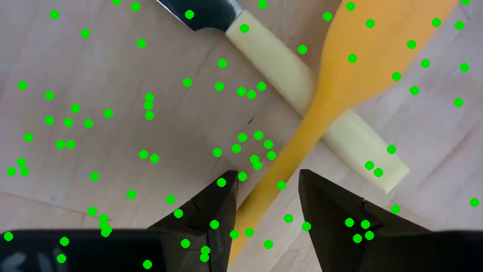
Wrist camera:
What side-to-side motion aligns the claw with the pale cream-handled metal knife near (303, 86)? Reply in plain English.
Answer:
For the fingers to line up with the pale cream-handled metal knife near (303, 86), the hand should shift 1.1 cm to the right.
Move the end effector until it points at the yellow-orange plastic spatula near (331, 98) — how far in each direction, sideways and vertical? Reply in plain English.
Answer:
The alignment correction needed for the yellow-orange plastic spatula near (331, 98) in the gripper's own frame is 2.2 cm to the right and 3.8 cm up.
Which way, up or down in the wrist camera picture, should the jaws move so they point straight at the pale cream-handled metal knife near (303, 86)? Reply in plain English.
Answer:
To point right at the pale cream-handled metal knife near (303, 86), the image-frame shift for the gripper is up.
